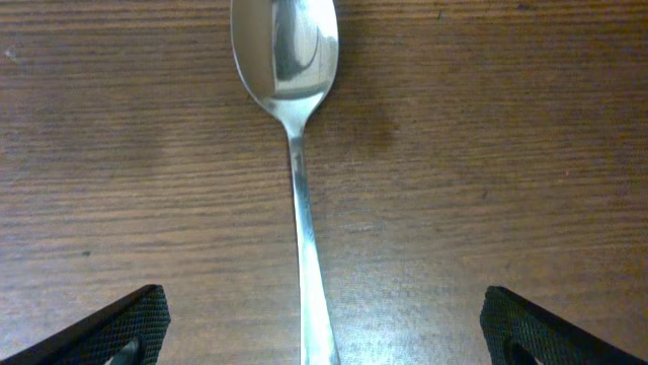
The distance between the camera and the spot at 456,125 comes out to 146 millimeters.
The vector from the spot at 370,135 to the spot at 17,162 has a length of 145 millimeters.
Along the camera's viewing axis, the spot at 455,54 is 142 millimeters out.
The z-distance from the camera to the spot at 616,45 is 148 millimeters.
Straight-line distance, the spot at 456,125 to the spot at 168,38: 126 millimeters.
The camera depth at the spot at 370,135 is 143 millimeters.
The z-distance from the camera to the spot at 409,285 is 152 millimeters.
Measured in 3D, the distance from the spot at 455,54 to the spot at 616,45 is 77 millimeters.
